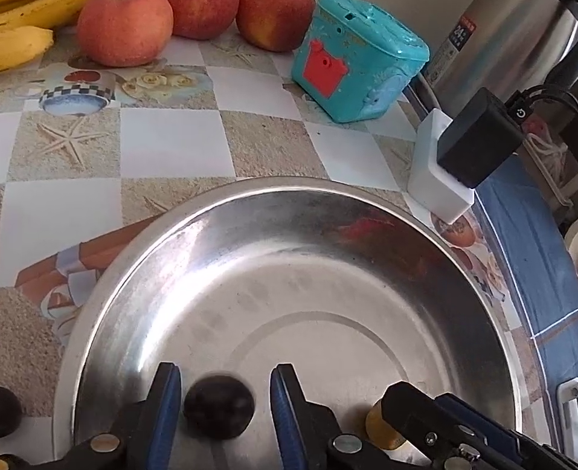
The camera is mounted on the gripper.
Along the camera's viewing axis, the point at (x=452, y=276) is 21 centimeters out.
The camera sees the dark plum seen at (x=218, y=405) at a depth of 13 centimeters.
Of the point at (x=264, y=191) and the point at (x=154, y=37), the one farther from the camera is the point at (x=154, y=37).
The z-distance from the camera to the point at (x=379, y=175) is 28 centimeters.
From the viewpoint of this photo, the point at (x=267, y=466) is 14 centimeters away.
